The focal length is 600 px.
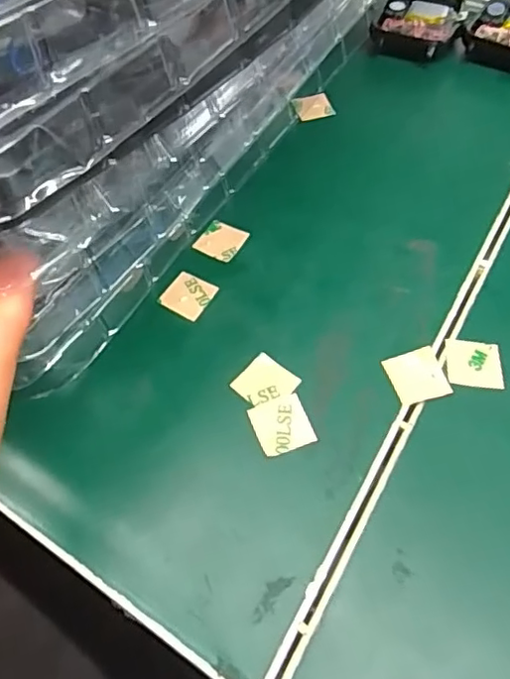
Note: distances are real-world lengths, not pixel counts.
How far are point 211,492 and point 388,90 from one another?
0.632ft

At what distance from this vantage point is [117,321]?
0.19 m

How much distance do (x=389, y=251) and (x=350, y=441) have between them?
72 millimetres

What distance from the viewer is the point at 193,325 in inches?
7.66

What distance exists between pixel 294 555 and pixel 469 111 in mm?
197

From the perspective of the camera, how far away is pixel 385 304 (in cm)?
19.7

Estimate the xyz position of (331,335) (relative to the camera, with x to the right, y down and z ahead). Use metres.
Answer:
(0.024, -0.002, 0.191)

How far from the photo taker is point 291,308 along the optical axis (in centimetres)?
19.6

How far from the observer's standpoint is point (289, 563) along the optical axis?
157 mm

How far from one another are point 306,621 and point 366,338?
0.08m

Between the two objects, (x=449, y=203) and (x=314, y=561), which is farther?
(x=449, y=203)

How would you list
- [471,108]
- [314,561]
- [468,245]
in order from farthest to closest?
[471,108]
[468,245]
[314,561]

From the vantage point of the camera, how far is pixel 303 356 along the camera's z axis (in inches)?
7.38

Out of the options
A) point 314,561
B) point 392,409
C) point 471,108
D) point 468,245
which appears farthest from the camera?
point 471,108

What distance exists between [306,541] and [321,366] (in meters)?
0.05

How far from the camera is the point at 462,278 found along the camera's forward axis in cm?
20.3

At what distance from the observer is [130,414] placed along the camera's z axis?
0.18m

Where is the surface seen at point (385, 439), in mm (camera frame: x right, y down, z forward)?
(36, 27, 174)

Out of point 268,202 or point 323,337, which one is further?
point 268,202

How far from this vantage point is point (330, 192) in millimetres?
226

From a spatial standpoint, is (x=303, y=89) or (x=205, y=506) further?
(x=303, y=89)

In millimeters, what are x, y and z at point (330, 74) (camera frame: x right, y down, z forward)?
(34, -118, 261)
